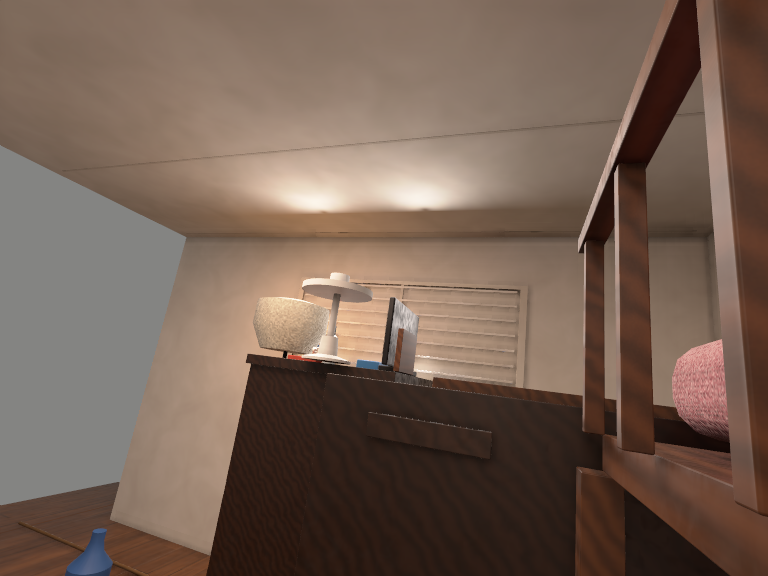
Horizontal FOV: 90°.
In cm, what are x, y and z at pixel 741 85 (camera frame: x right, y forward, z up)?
(20.7, 22.3, 11.7)

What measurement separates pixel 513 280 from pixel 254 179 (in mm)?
1973

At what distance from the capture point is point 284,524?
1761mm

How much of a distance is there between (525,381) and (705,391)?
232.9 cm

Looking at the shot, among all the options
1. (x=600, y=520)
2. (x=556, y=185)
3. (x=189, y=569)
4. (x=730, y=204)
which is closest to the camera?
(x=730, y=204)

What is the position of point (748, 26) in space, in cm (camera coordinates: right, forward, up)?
(21.8, 23.1, 15.7)

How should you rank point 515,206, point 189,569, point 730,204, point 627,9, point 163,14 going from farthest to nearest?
point 189,569 > point 515,206 > point 163,14 > point 627,9 > point 730,204

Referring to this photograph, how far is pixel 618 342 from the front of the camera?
440 millimetres

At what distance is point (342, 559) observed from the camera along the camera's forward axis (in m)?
0.785

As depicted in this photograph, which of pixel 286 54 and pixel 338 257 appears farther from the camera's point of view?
pixel 338 257

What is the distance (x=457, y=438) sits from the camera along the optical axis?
0.768 meters

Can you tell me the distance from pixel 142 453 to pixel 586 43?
14.168ft

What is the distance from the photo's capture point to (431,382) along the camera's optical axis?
8.166 feet

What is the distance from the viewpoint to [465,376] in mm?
2771

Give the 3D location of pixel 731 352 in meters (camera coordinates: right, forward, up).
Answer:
(0.182, 0.202, -0.034)

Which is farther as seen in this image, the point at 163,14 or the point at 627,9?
the point at 163,14

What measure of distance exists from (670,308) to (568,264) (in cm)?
66.7

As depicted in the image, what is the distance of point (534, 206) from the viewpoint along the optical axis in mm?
2450

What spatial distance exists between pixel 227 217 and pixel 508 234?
2.353m

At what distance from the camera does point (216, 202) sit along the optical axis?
3066mm

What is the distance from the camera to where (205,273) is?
385.1 cm

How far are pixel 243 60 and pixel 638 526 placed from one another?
75.79 inches

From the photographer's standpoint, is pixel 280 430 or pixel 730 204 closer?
pixel 730 204
